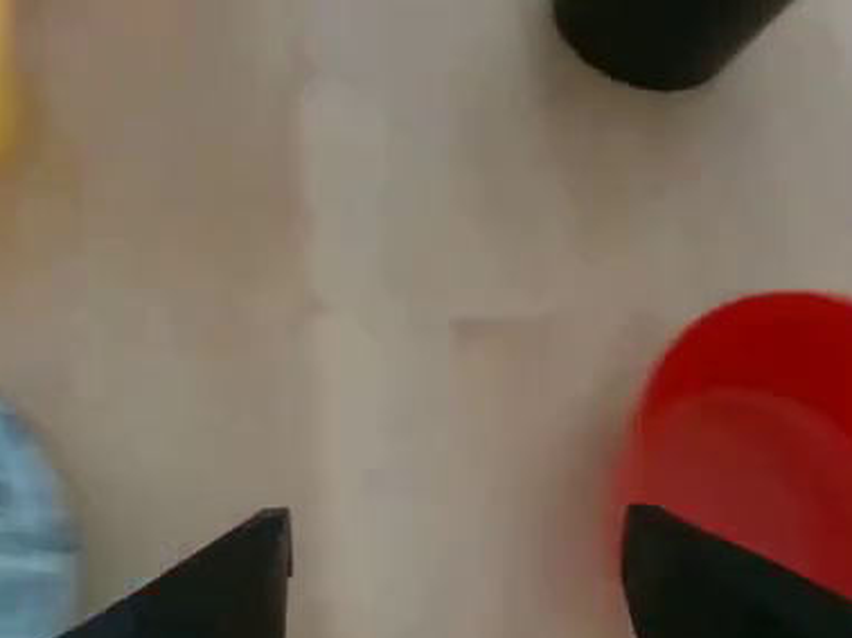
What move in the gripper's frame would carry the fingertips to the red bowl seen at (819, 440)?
13.5 centimeters right, 3.9 centimeters down, 12.7 centimeters forward

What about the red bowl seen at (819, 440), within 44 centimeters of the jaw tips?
yes

